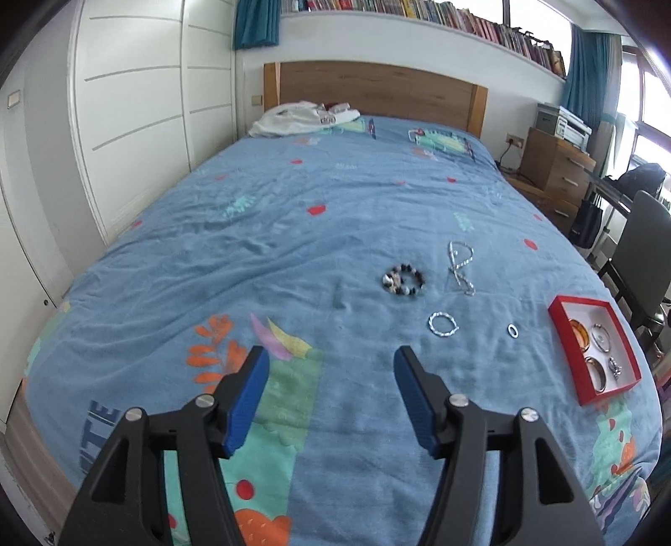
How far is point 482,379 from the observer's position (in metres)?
0.26

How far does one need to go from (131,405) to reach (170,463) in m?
0.09

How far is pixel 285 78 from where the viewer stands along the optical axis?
1.35m

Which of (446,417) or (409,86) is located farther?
(409,86)

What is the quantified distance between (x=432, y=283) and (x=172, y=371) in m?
0.39

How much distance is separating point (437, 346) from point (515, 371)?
0.400ft

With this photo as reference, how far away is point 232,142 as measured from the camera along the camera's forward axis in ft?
5.52

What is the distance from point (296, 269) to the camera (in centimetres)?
38.8

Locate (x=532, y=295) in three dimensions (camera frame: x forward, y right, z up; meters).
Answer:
(0.370, 0.370, -0.023)

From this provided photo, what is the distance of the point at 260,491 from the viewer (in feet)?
0.58

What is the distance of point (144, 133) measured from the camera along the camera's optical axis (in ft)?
2.55

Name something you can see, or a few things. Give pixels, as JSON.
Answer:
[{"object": "red box", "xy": [564, 336]}, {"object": "silver twisted bracelet", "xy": [443, 324]}, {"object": "beaded bracelet", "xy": [404, 279]}, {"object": "silver chain necklace", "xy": [460, 265]}, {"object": "small ring", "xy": [513, 330]}]

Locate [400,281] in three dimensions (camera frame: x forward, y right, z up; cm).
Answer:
(37.6, 10.2, 0.2)

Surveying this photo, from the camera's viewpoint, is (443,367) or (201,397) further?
(443,367)

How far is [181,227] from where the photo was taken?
1.632 ft

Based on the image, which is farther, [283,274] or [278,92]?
[278,92]

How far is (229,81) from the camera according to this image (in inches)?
53.15

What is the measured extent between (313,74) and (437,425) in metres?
1.93
